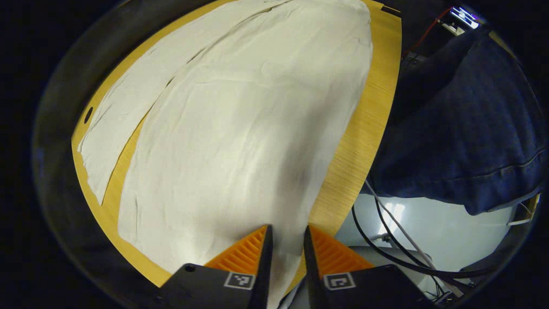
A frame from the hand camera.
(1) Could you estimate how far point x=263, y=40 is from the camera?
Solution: 18.8cm.
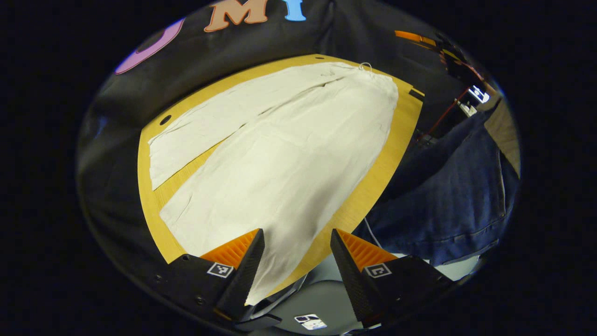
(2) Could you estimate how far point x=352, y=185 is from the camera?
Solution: 18.9cm.
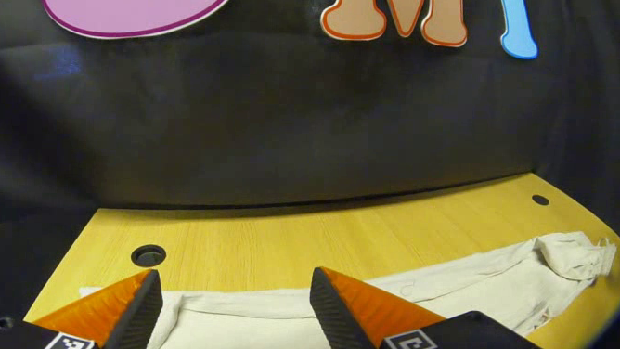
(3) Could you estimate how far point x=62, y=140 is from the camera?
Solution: 31.6cm.
